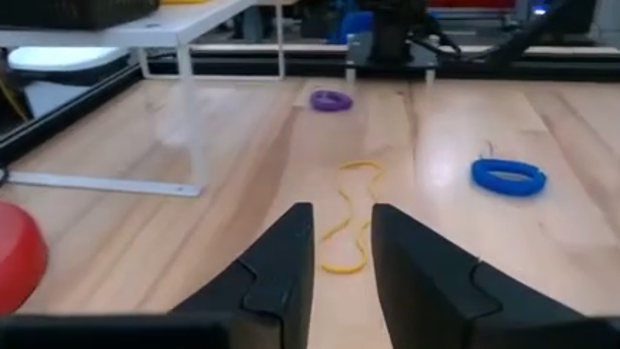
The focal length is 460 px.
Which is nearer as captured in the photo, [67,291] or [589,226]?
[67,291]

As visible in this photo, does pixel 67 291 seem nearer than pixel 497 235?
Yes

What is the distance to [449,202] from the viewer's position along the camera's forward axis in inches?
14.34

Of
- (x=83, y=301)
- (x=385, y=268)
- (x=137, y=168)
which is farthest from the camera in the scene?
(x=137, y=168)

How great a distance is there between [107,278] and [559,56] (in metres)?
0.62

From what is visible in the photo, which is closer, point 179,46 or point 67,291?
point 67,291

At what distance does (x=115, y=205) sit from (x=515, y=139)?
376 millimetres

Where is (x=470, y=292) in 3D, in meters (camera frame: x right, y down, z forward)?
(0.022, 0.016, 0.066)

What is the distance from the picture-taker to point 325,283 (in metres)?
0.29

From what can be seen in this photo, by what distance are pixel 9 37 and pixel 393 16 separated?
441 millimetres

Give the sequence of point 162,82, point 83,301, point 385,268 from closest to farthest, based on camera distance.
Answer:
point 385,268 → point 83,301 → point 162,82

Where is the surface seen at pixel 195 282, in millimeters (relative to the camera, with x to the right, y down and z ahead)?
(-73, 68, 295)

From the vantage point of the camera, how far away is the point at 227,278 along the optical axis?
0.07 meters

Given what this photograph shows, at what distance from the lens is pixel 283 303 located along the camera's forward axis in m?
0.06

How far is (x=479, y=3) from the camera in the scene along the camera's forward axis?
143.94 inches

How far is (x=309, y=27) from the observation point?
2.37m

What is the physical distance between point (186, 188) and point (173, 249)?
0.256 ft

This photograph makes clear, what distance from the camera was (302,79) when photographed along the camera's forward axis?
2.131 feet

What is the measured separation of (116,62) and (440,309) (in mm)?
1944

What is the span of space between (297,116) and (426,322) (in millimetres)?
467

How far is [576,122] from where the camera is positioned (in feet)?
1.61

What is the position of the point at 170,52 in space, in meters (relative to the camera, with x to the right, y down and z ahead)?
(-0.222, -0.195, 0.722)

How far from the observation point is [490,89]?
58.7 centimetres
